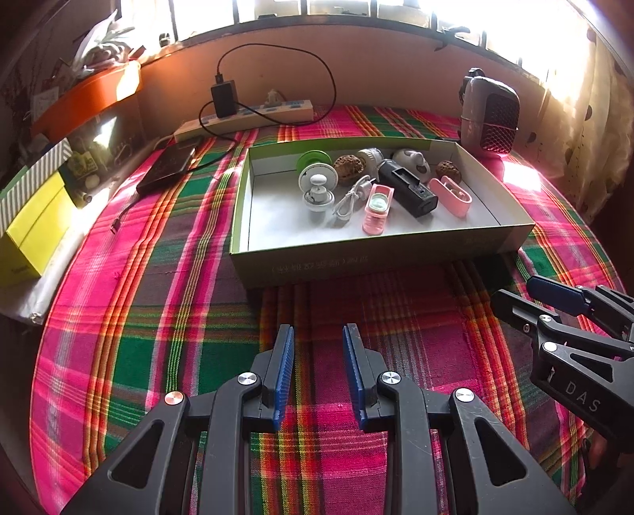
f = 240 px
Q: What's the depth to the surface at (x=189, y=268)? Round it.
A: 17 cm
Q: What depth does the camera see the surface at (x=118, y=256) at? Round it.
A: 18 cm
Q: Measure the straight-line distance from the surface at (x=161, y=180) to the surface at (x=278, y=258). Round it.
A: 23 cm
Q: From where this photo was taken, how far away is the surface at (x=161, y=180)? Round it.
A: 25 cm
